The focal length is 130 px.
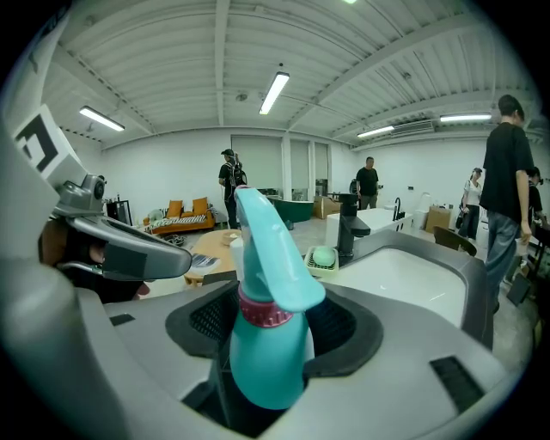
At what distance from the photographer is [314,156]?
156.56 inches

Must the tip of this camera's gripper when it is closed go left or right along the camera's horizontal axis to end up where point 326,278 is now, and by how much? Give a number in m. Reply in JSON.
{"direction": "right", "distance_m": 0.127}

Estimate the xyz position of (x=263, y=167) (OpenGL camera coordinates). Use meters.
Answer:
(-0.319, 1.483, -3.614)

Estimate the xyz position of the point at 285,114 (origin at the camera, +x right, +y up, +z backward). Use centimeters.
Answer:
(29.2, 266.2, -281.2)

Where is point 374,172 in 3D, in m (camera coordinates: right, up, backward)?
(2.311, 1.061, -2.475)

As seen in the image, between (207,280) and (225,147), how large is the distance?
3661 millimetres

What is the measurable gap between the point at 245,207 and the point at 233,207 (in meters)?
2.26

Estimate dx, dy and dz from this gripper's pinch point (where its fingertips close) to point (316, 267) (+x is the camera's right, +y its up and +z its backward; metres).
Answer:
(0.110, -0.068, -0.189)

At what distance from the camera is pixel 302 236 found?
2.44 m

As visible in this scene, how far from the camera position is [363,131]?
287.0cm

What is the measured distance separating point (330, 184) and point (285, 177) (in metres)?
1.71

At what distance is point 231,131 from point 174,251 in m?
3.95

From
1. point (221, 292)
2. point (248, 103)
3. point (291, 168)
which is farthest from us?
point (291, 168)

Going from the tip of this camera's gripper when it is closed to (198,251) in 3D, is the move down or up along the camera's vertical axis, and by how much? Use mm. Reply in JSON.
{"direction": "down", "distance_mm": 236}

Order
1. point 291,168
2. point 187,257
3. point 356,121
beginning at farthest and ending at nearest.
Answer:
point 291,168
point 356,121
point 187,257

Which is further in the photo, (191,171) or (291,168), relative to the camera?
(291,168)

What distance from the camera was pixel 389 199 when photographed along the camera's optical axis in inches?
129.21

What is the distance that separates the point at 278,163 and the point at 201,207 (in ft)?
8.25

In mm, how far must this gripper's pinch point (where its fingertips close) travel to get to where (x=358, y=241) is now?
467

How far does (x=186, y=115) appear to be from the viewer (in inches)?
85.78

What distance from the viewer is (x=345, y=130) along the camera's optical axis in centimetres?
323.0

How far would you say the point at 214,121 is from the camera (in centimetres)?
267.2

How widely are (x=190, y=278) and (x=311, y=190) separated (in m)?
4.13

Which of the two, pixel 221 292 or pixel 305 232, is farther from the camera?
pixel 305 232

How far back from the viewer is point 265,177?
12.131 feet

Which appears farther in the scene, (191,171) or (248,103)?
(191,171)

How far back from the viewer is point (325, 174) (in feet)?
14.21
